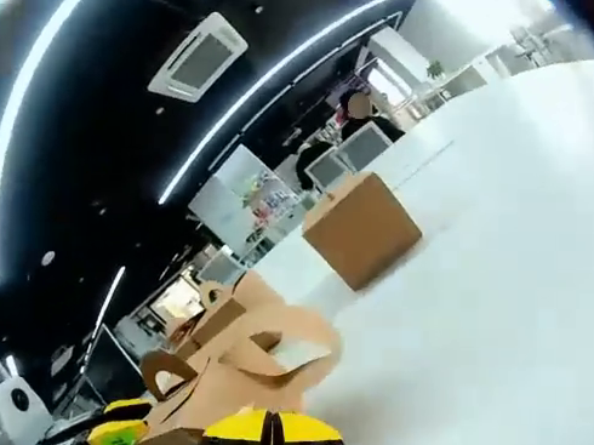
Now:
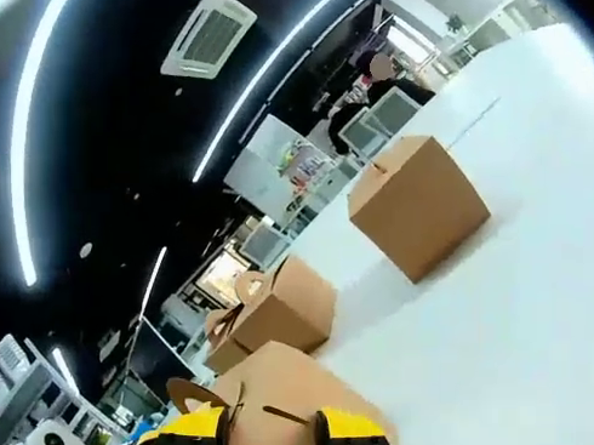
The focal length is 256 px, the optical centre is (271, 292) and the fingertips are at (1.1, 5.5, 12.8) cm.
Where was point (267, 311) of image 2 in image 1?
[225, 313]
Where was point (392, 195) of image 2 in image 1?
[339, 218]
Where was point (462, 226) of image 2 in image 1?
[397, 244]
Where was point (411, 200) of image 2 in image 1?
[353, 222]
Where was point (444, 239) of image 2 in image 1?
[381, 254]
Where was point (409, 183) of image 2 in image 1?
[353, 208]
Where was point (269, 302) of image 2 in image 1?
[228, 305]
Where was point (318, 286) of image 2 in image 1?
[271, 297]
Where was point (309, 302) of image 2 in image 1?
[263, 308]
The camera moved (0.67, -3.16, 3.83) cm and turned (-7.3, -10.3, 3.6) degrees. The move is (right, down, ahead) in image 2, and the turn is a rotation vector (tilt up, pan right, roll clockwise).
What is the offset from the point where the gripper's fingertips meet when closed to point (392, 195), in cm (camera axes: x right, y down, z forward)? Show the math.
In image 1: (339, 218)
Lens distortion: too large to triangulate
Depth ≈ 16.6 cm
Right of the camera ≈ 9.0 cm
Down from the camera ≈ -7.2 cm
Offset = (right, down, depth) - fingertips = (9.0, -7.2, 16.6) - (1.1, 5.5, 12.8) = (7.9, -12.7, 3.8) cm
Is that point where the fingertips would close? no
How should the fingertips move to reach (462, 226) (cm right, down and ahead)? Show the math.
In image 1: (397, 244)
Lens distortion: too large to triangulate
Depth ≈ 15.9 cm
Right of the camera ≈ 15.4 cm
Down from the camera ≈ -5.3 cm
Offset = (right, down, depth) - fingertips = (15.4, -5.3, 15.9) - (1.1, 5.5, 12.8) = (14.3, -10.8, 3.1) cm
Is that point where the fingertips would close? no
